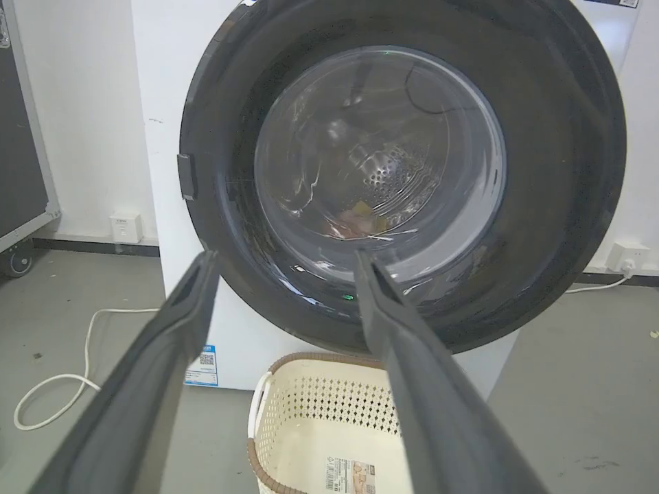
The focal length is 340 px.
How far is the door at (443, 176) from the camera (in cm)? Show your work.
Actual size ≈ 50.8 cm
Opposite edges: (179, 176), (623, 176)
Apparent size = 623 - 179 = 444 px
Distance = focal length * actual size / apparent size = 340 * 50.8 / 444 = 38.9 cm
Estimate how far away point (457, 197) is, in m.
0.478
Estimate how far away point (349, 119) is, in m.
0.463
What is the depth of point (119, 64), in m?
0.943
